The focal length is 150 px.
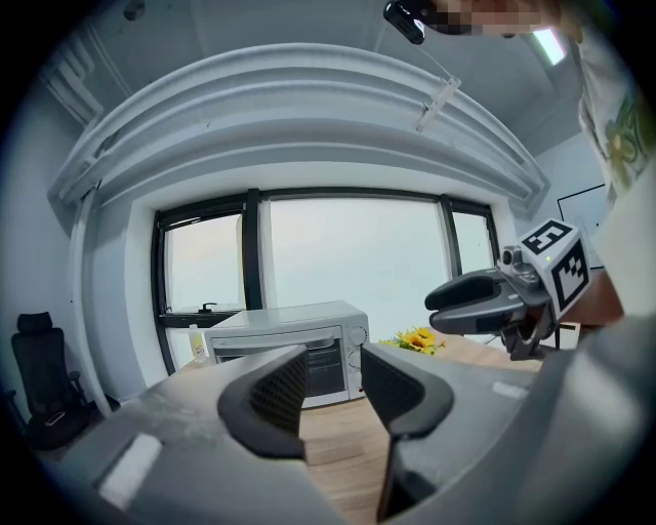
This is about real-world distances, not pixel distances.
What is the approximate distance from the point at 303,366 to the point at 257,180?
1.151 meters

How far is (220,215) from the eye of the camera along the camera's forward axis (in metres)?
1.004

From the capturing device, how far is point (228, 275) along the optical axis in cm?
105.1

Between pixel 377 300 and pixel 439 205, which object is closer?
pixel 377 300

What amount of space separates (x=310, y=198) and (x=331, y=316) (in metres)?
1.008

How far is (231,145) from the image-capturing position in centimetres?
75.3

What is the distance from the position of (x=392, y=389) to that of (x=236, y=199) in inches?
52.63

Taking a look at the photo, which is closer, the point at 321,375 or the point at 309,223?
the point at 321,375

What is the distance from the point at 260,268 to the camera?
1013 millimetres

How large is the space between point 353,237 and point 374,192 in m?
0.422

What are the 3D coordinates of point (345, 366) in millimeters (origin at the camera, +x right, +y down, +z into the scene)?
(40, 272, 366)

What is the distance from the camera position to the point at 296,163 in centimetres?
81.2

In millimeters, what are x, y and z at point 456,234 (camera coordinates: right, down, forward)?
(1197, -286, 1225)

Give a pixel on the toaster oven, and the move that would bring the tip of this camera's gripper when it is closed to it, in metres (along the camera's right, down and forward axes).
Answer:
[326, 374], offset (-0.020, 0.242, 0.252)

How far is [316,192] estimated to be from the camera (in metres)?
1.105

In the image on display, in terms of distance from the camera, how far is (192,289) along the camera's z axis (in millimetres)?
995

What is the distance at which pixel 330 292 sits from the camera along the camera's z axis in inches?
43.84

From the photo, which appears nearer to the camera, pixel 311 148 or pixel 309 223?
pixel 311 148
